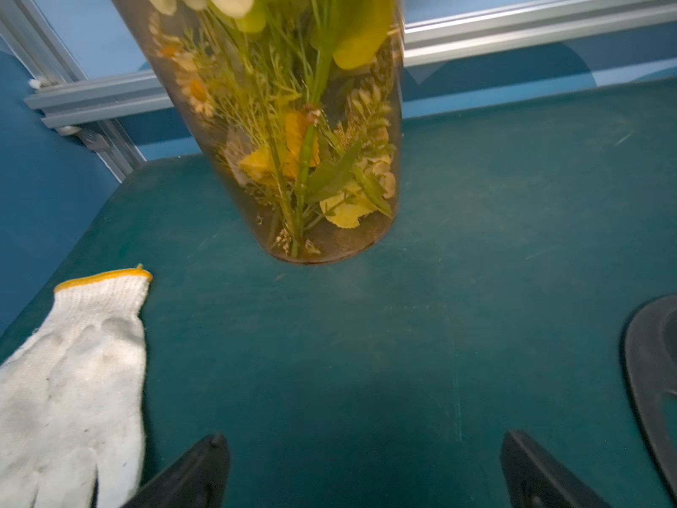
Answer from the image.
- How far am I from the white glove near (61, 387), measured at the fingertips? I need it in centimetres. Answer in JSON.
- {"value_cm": 20.1}
